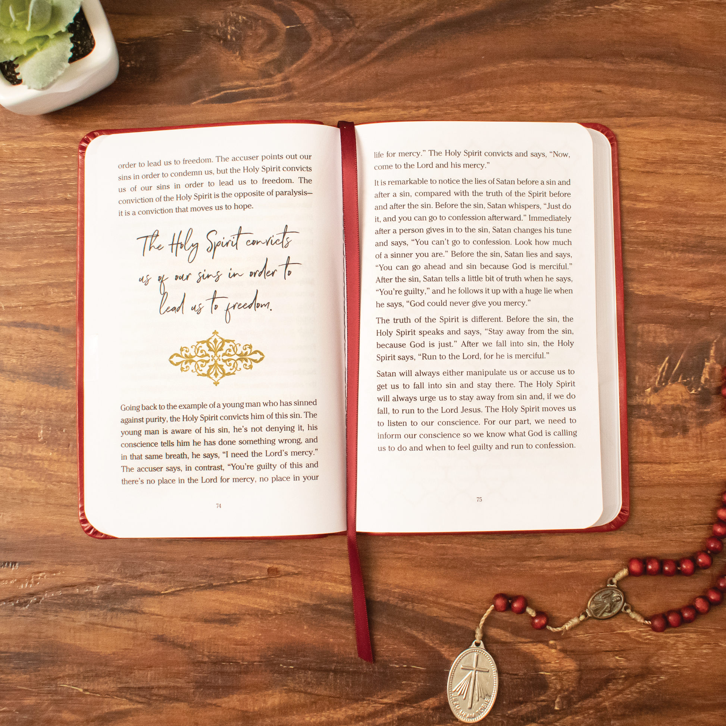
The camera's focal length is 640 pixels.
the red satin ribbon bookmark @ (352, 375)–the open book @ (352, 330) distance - 1.9 cm
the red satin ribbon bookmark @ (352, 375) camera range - 27.4 cm
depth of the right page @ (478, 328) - 27.8 cm
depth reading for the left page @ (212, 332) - 27.7 cm
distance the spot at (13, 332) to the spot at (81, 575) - 11.4 cm
